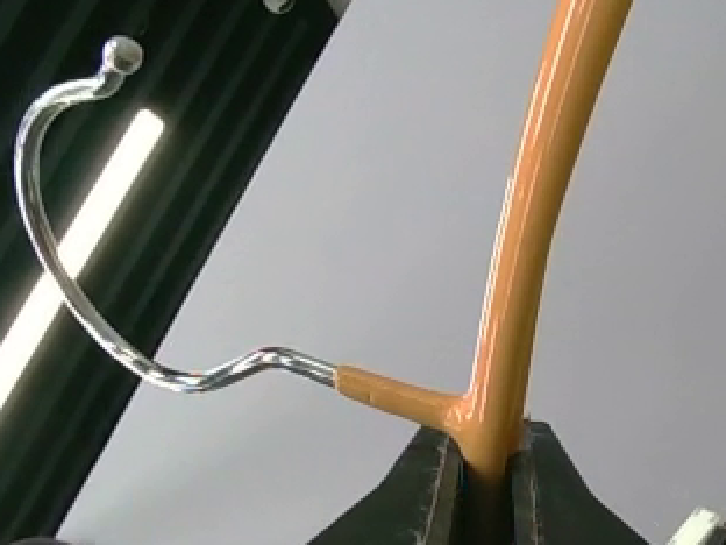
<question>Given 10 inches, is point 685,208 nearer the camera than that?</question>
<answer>No.</answer>
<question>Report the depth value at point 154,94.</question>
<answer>That's 2155 millimeters.</answer>
